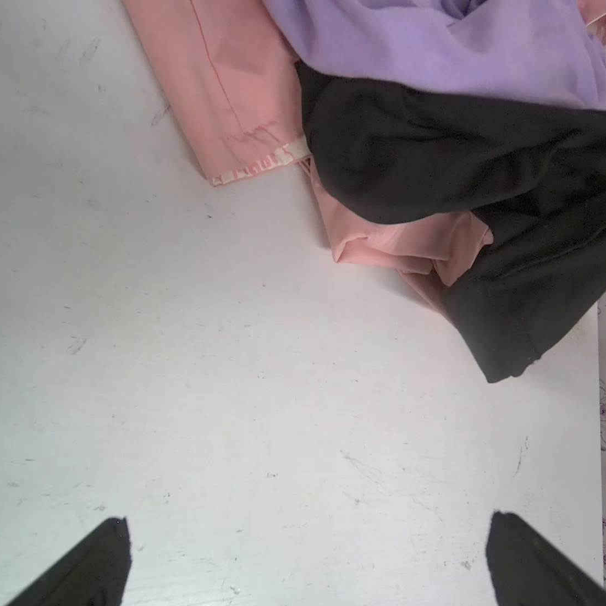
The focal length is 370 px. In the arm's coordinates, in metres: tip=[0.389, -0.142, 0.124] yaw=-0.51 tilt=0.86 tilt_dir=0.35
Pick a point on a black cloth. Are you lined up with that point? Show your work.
Black cloth: pixel (577, 184)
Going straight down, the gripper lands at: (168, 464)
Error right in the picture ≈ 0.176 m
Error up in the picture ≈ 0.138 m
Picture right, in the arm's axes = (cos(yaw), sin(yaw)) = (cos(-0.51), sin(-0.51)) = (0.873, -0.488)
Picture up, in the arm's axes = (-sin(yaw), cos(yaw)) = (0.488, 0.873)
Move = error right × picture right + error up × picture up = 0.176 × (0.873, -0.488) + 0.138 × (0.488, 0.873) = (0.221, 0.035) m
New position = tip + move = (0.389, -0.142) + (0.221, 0.035) = (0.610, -0.107) m
Distance to move = √(0.221² + 0.035²) = 0.224 m
Lined up (within 0.02 m)? 0.224 ≥ 0.02, so no
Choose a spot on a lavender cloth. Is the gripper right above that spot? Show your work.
Lavender cloth: pixel (496, 49)
Going straight down, the gripper lands at: (168, 464)
Error right in the picture ≈ 0.128 m
Error up in the picture ≈ 0.202 m
Picture right, in the arm's axes = (cos(yaw), sin(yaw)) = (cos(-0.51), sin(-0.51)) = (0.873, -0.488)
Picture up, in the arm's axes = (-sin(yaw), cos(yaw)) = (0.488, 0.873)
Move = error right × picture right + error up × picture up = 0.128 × (0.873, -0.488) + 0.202 × (0.488, 0.873) = (0.210, 0.114) m
New position = tip + move = (0.389, -0.142) + (0.210, 0.114) = (0.599, -0.028) m
Distance to move = √(0.210² + 0.114²) = 0.239 m
Lined up (within 0.02 m)? 0.239 ≥ 0.02, so no
